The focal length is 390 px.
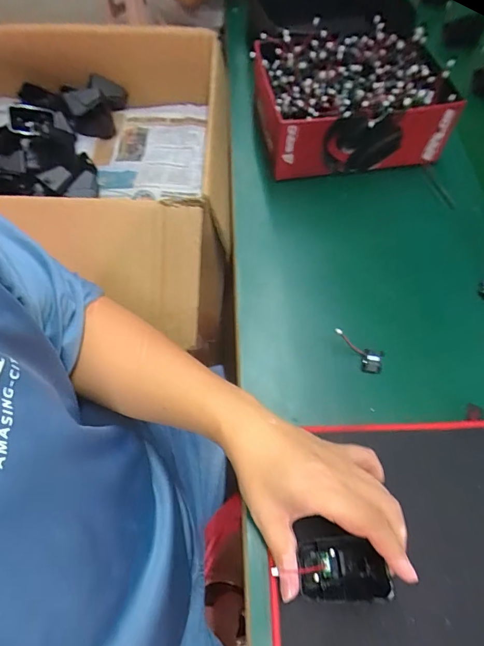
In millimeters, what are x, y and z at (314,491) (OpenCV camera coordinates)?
(56, 131, 301)

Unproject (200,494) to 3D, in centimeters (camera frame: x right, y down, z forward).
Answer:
(-5.6, 23.2, 52.5)

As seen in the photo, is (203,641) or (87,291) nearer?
(87,291)

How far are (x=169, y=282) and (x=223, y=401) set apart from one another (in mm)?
187

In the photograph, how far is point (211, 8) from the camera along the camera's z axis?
714 millimetres

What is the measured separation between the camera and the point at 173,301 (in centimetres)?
48.2

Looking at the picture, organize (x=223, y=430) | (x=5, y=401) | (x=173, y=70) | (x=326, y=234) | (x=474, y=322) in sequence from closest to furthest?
(x=5, y=401)
(x=223, y=430)
(x=474, y=322)
(x=326, y=234)
(x=173, y=70)

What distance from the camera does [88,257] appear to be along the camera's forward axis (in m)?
0.466

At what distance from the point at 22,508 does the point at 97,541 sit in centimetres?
8.6

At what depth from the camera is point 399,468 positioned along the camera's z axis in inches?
15.36

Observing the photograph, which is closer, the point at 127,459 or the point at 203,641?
the point at 127,459

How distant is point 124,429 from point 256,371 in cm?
15.3

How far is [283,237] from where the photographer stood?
519mm

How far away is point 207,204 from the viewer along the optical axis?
46.2 cm

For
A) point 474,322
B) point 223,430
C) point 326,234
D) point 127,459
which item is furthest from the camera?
point 326,234

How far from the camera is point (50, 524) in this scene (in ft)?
0.752

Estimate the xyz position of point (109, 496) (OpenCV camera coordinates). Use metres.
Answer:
(-0.106, 0.139, 0.309)

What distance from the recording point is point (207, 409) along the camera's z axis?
1.142 ft

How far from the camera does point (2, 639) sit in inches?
7.46

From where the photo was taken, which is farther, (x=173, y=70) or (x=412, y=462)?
(x=173, y=70)

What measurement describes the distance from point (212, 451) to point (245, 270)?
0.812 ft

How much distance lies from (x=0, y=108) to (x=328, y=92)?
577mm

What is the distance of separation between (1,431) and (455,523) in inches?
15.11
